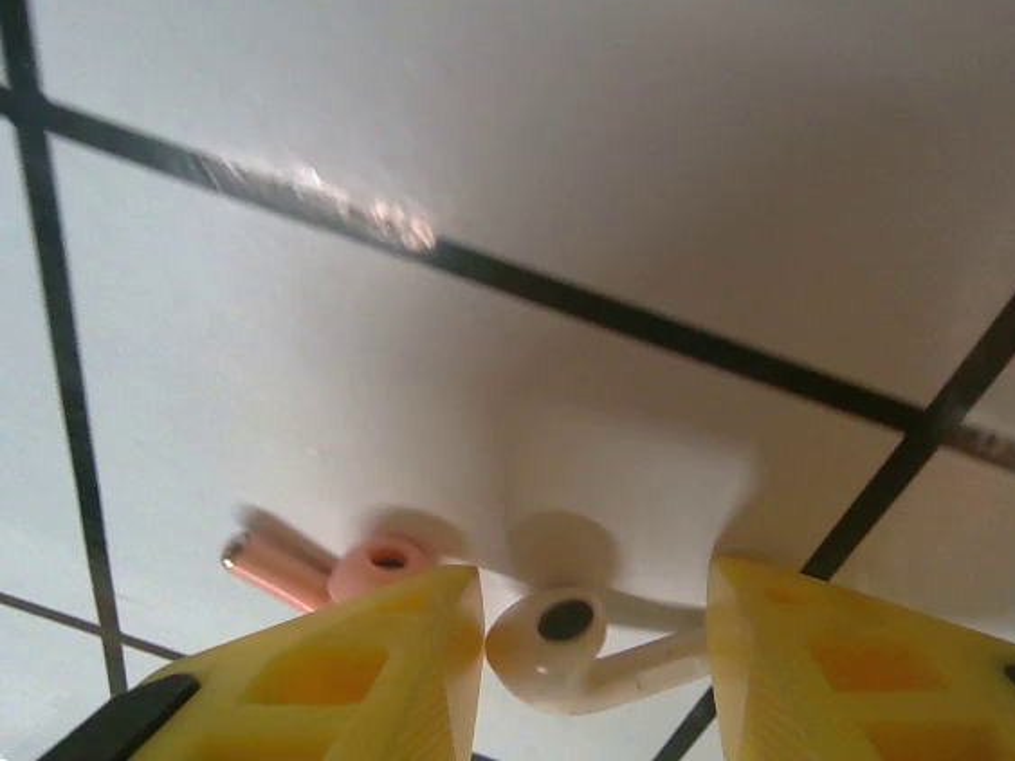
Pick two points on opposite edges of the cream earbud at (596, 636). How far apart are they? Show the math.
Actual size: about 1.5 cm
Opposite edges: (596, 594), (596, 711)
Size in pixels = 711 - 594 = 117 px
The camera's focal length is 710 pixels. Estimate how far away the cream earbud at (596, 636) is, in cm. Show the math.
Depth = focal length * actual size / size in pixels = 710 * 1.5 / 117 = 9.1 cm
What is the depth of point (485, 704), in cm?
11.9
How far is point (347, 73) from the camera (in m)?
0.065
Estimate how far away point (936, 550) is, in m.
0.084
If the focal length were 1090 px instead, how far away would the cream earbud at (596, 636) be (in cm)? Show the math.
Depth = focal length * actual size / size in pixels = 1090 * 1.5 / 117 = 14.0 cm
